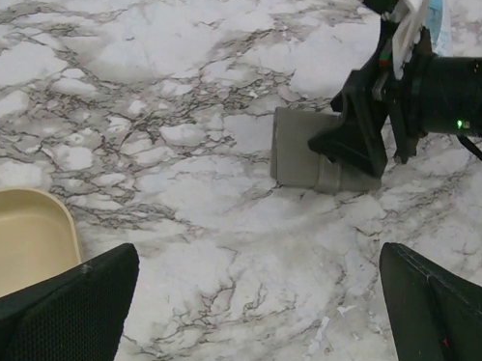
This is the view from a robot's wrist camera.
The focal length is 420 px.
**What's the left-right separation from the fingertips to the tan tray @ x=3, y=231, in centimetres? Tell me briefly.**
Best guess: 20.1 centimeters left.

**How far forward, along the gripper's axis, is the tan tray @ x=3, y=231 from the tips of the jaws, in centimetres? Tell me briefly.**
Estimated 10.4 centimeters.

